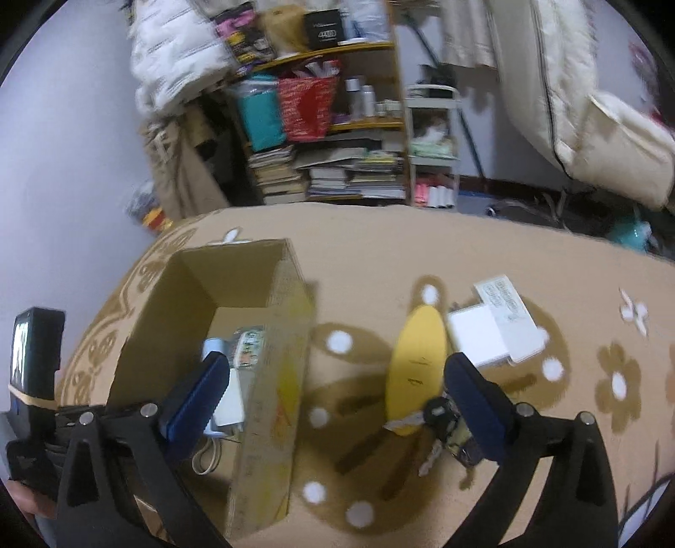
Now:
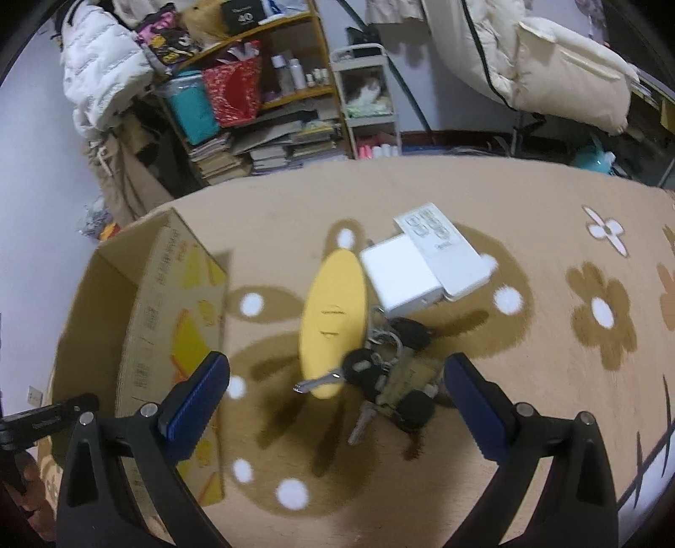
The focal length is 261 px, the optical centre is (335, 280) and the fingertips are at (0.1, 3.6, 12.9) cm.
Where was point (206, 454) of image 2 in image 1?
[284, 476]
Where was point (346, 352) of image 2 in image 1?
[427, 399]
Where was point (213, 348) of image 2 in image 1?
[299, 379]
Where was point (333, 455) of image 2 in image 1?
[403, 483]
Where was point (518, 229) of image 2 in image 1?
[567, 307]
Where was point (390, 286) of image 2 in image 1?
[470, 348]
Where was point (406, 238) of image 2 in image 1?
[487, 308]
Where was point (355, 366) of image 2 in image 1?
[434, 411]
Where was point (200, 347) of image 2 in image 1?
[294, 378]
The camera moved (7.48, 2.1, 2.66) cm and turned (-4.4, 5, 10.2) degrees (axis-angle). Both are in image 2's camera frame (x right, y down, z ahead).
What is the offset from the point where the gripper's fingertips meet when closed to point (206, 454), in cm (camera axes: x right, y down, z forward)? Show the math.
In image 1: (284, 476)
Lens distortion: too large to triangulate
Depth by eye ≈ 15.6 cm
Right of the camera ≈ -10.4 cm
Down from the camera ≈ 14.0 cm
Offset = (right, down, depth) - fingertips = (-10.4, 14.0, 15.6) - (0.1, 3.6, 12.9) = (-10.5, 10.4, 2.7) cm
If I closed now, would that point be between the fingertips? no
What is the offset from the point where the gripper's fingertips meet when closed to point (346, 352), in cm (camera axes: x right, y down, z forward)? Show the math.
In image 1: (427, 399)
Lens distortion: too large to triangulate
Depth by eye ≈ 20.5 cm
Right of the camera ≈ 0.8 cm
Down from the camera ≈ 5.8 cm
Offset = (right, down, depth) - fingertips = (0.8, 5.8, 20.5) - (0.1, 3.6, 12.9) = (0.7, 2.2, 7.6) cm
If I closed now, would that point be between the fingertips? no
